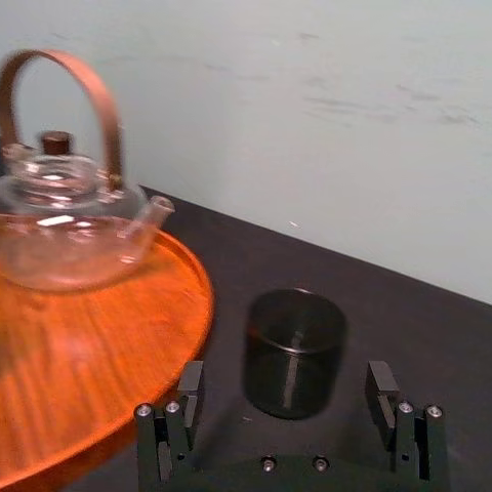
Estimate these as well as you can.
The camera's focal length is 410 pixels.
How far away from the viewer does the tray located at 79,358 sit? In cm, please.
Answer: 27.8 cm
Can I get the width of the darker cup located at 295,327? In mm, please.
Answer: 57 mm
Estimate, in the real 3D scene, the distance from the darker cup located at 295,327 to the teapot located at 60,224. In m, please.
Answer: 0.201 m
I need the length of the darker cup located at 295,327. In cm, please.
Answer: 8.5 cm
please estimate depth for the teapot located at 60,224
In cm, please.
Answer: 31.9 cm
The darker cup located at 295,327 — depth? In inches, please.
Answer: 11.6 in
